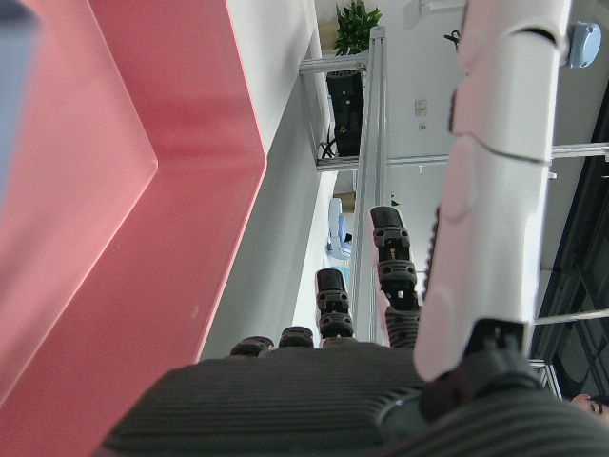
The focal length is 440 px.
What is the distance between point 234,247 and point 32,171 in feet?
0.416

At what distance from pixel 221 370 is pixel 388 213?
0.138 metres

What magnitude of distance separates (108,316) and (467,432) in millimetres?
249

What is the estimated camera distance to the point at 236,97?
1.101 feet

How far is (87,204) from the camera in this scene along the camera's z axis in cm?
29.7

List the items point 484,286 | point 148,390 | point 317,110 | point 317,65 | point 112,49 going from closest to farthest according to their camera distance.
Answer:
point 484,286 < point 148,390 < point 112,49 < point 317,65 < point 317,110

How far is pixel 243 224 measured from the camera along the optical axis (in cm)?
31.6

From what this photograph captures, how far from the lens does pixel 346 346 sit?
0.108 meters

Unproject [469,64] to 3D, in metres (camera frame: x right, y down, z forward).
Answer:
(0.033, -0.034, 0.089)

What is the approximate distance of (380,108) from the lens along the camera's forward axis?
78.3 centimetres

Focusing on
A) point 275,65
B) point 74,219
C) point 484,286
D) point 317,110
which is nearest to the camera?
point 484,286

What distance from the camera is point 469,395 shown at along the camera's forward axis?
72 millimetres

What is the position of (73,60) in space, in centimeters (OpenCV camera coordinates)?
(-15.0, -11.1, 28.5)

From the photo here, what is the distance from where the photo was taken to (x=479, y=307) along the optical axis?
0.238 ft

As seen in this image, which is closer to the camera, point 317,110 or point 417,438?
point 417,438

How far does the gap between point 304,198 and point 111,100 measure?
689 mm

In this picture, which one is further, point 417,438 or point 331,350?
point 331,350

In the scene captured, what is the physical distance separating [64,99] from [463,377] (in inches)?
11.46

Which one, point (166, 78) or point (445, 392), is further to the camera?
point (166, 78)

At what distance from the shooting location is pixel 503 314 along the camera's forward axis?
0.072m

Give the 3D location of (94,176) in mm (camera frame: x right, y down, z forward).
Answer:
(-146, -38, 304)

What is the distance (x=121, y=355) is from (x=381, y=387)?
0.670ft

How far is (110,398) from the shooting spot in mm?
231
